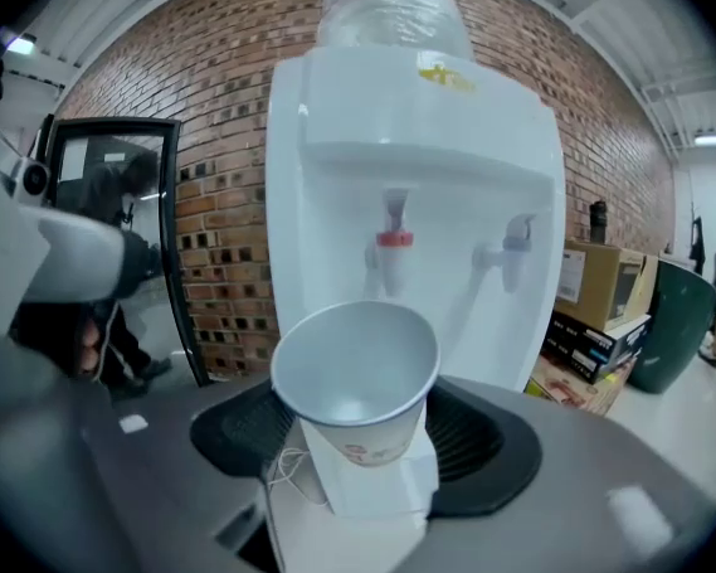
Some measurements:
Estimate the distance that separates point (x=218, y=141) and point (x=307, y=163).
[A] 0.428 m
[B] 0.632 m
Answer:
[B] 0.632 m
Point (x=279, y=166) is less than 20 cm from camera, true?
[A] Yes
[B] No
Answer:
[A] Yes
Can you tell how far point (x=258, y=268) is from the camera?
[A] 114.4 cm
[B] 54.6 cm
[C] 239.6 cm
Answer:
[B] 54.6 cm
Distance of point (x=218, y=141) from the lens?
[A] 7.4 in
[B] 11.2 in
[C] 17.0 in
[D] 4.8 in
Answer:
[C] 17.0 in
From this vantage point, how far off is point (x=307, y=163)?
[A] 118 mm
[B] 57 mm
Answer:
[A] 118 mm
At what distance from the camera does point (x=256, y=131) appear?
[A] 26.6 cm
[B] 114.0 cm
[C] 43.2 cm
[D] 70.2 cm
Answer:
[C] 43.2 cm
